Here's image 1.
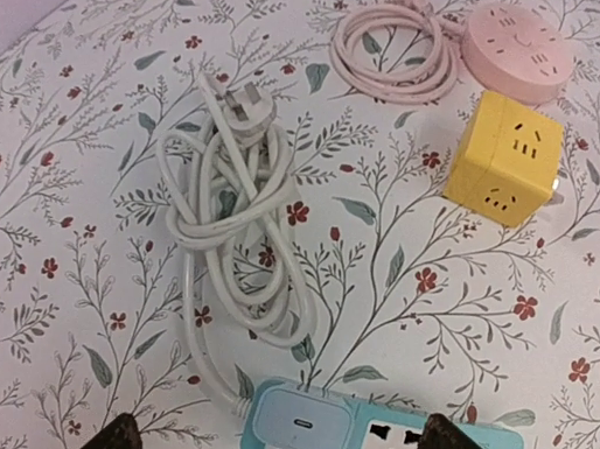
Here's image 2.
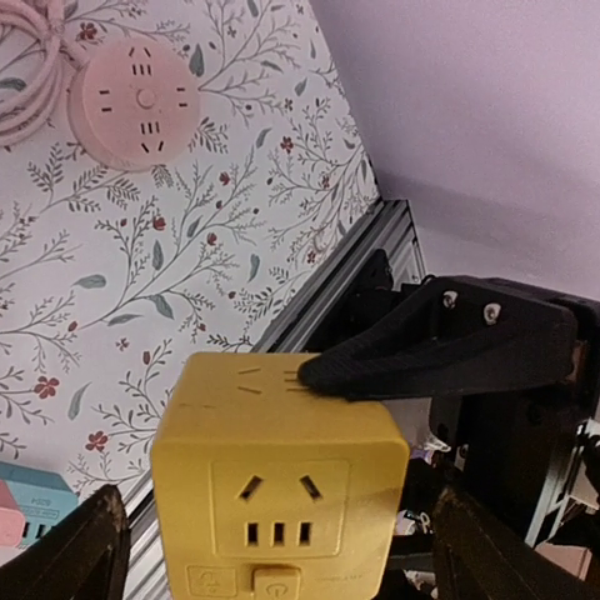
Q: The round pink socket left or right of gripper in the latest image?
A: left
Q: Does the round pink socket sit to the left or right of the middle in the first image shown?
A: right
